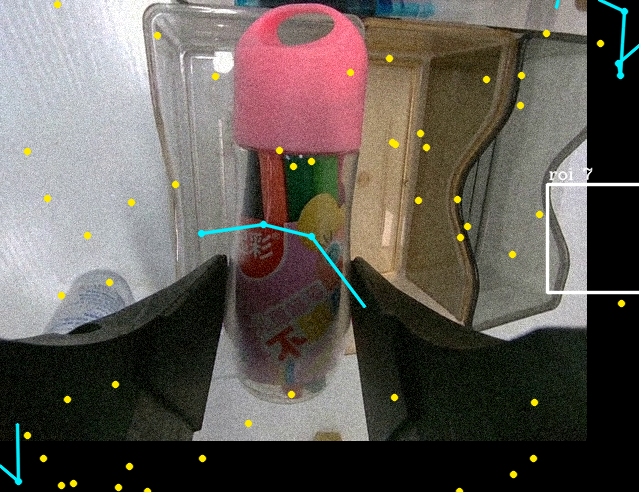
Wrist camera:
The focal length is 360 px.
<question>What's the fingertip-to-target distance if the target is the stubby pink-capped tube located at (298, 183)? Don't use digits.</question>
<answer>Five centimetres.</answer>
